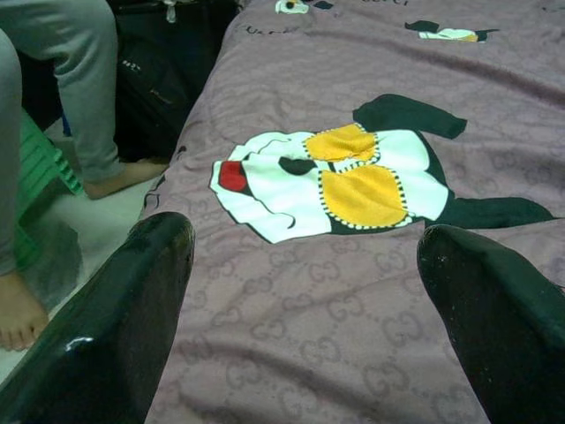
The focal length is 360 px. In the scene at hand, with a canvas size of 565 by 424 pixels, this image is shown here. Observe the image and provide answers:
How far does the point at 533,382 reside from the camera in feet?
0.198

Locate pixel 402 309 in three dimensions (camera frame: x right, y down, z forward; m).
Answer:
(0.052, 0.043, 0.158)

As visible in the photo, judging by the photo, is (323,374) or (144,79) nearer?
(323,374)

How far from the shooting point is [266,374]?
150 mm

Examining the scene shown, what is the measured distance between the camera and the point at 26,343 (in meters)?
0.698

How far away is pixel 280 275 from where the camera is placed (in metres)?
0.195

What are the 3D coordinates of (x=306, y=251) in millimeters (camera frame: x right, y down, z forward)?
(12, 23, 212)

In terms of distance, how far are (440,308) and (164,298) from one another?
0.227 ft

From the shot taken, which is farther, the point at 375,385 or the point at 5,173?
the point at 5,173

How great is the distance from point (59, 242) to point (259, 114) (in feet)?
2.420

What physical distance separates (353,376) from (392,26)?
0.604 m

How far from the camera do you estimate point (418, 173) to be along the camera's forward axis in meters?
0.288

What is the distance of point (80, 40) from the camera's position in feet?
2.427

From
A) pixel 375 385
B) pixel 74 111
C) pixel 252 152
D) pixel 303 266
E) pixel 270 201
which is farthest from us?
pixel 74 111

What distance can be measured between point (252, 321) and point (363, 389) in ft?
0.185

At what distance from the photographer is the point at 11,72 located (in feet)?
1.748

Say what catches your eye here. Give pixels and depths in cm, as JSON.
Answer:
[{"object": "cloth", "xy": [353, 291], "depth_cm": 17.1}]

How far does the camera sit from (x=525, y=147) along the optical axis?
10.57 inches
